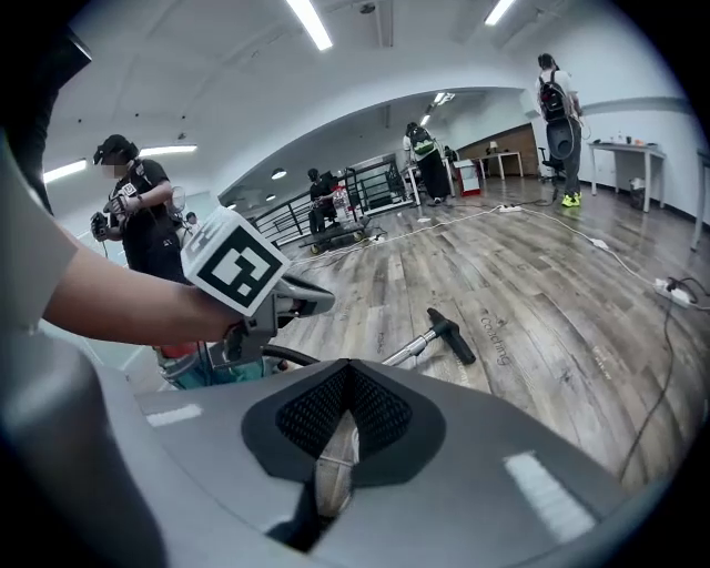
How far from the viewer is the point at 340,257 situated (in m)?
1.696

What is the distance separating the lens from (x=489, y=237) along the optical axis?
1.004 meters

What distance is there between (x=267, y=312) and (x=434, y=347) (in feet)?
1.825

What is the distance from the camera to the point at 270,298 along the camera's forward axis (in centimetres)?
17.2

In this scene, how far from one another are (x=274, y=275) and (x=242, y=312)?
44mm

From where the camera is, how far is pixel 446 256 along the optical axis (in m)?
1.003

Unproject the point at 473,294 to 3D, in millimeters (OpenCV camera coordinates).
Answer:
(539, 71, 651)

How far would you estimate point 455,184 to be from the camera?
3269mm

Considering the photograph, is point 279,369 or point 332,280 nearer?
point 279,369

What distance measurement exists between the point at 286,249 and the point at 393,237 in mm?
2565

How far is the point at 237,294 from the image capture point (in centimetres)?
12.5

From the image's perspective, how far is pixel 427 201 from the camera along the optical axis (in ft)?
9.716

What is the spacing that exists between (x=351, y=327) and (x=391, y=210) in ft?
10.294

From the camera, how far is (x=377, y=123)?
484.9 cm

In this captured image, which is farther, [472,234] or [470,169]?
[470,169]

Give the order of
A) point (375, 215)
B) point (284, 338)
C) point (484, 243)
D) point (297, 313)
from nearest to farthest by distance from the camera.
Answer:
point (297, 313), point (284, 338), point (484, 243), point (375, 215)

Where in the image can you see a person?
[145, 240]

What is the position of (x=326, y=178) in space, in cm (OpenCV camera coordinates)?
(-47.5, -188.2, 284.0)
